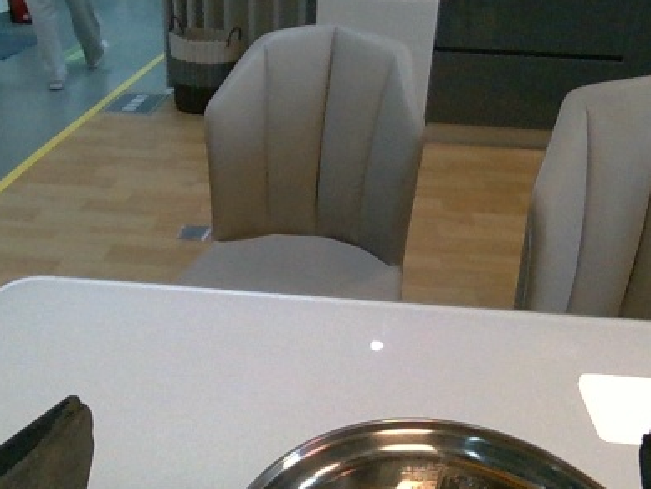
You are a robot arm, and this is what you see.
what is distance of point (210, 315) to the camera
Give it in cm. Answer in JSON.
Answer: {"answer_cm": 76.6}
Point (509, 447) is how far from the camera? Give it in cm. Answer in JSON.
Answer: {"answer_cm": 39.7}
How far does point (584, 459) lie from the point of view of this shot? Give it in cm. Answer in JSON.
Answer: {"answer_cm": 58.8}
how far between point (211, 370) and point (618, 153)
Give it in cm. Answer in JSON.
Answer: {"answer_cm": 78.0}
